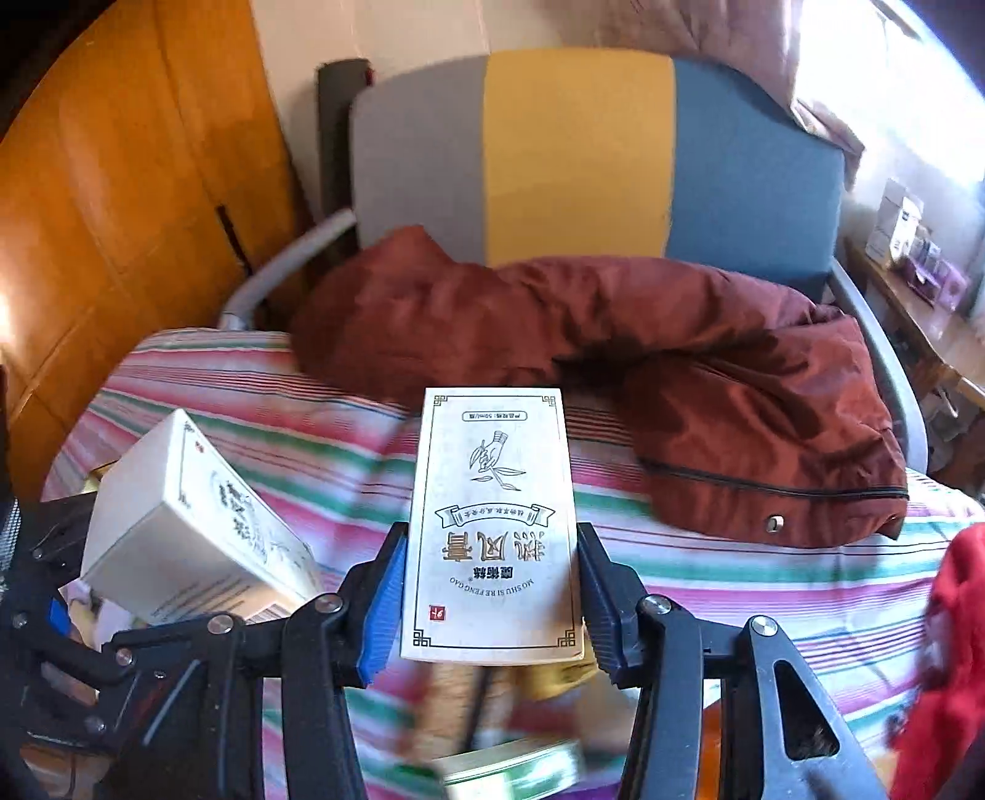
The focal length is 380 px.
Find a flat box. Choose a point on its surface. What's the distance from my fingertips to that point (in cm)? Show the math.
Where the fingertips would meet: at (493, 535), depth ≈ 12.9 cm
Flat box: at (493, 530), depth ≈ 10.8 cm
Ahead = object depth - fingertip depth = 10.8 - 12.9 = -2.1 cm
Right of the fingertips ≈ 0.0 cm
Down from the fingertips ≈ -0.8 cm
Straight-line distance = sqrt(ahead^2 + right^2 + down^2) = sqrt((-2.1)^2 + 0.0^2 + (-0.8)^2) = 2.2 cm
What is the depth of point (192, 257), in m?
0.780
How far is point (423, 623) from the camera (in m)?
0.095
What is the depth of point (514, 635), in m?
0.092
